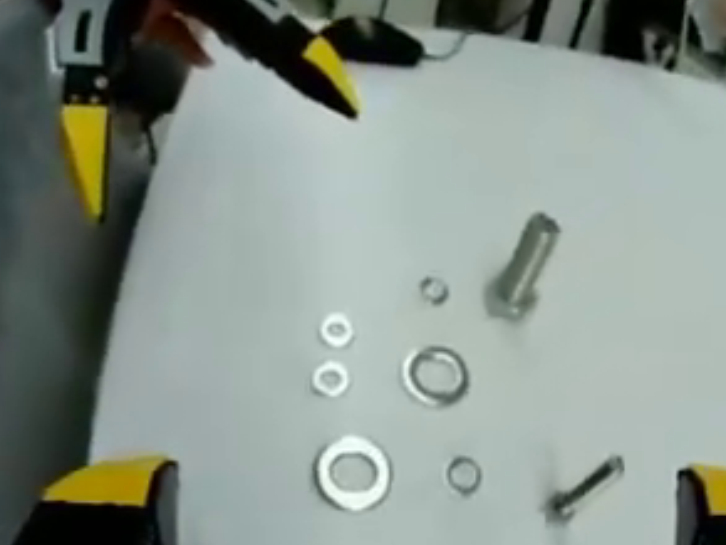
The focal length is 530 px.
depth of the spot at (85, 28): 193 mm
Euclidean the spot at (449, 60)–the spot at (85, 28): 414 mm
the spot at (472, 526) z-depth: 219 mm
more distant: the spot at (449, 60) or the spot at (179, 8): the spot at (449, 60)
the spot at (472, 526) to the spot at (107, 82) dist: 255 mm
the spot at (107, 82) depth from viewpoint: 197 mm
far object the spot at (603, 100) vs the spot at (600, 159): the spot at (603, 100)
